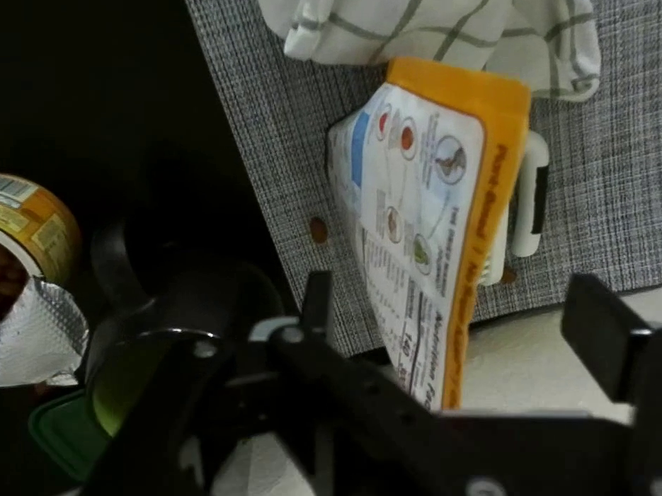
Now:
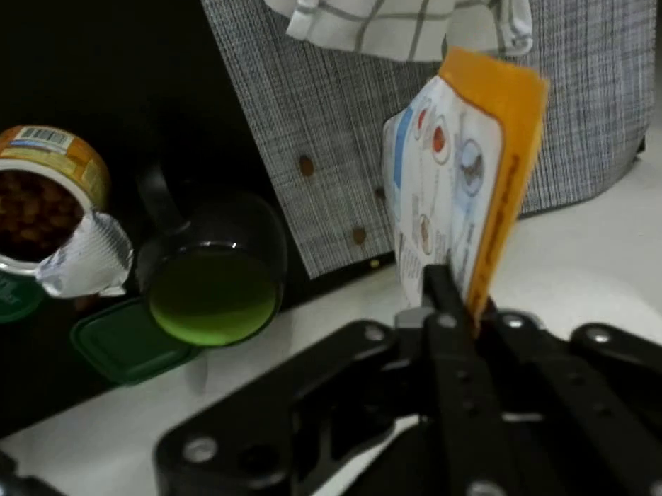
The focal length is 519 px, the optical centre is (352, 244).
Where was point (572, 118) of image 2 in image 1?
[652, 181]
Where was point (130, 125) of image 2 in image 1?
[107, 176]
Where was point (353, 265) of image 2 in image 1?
[374, 351]
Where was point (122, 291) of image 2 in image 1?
[73, 380]
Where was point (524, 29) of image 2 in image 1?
[589, 68]
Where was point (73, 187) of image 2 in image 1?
[17, 249]
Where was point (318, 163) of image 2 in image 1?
[333, 227]
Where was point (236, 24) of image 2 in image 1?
[237, 58]
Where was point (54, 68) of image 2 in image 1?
[18, 107]
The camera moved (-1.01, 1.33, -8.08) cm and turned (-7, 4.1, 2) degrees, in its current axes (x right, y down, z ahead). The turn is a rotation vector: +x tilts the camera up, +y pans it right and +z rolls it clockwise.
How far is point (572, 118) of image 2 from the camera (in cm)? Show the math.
In image 1: (652, 181)
Lens distortion: small
Without the rotation = (652, 181) rotated by (7, -4.1, -2) degrees = (607, 109)
Parallax in x = 607 - 572 = 35 px
Pixels from centre = 607 - 352 = 255 px
Depth = (focal length × move right - pixels from centre × move ahead) / parallax = (519 × (-1.01) - 255 × (-8.08)) / 35 = (-524.19 - (-2060.4)) / 35 = 1536.21 / 35 = 43.9 cm
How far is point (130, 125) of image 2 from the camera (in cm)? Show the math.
In image 1: (107, 176)
Lens distortion: small
Without the rotation = (107, 176) rotated by (7, -4.1, -2) degrees = (50, 116)
Parallax in x = 50 - 130 = -80 px
Pixels from centre = 50 - 352 = -302 px
Depth = (focal length × move right - pixels from centre × move ahead) / parallax = (519 × (-1.01) - (-302) × (-8.08)) / (-80) = (-524.19 - 2440.16) / (-80) = -2964.35 / (-80) = 37.1 cm
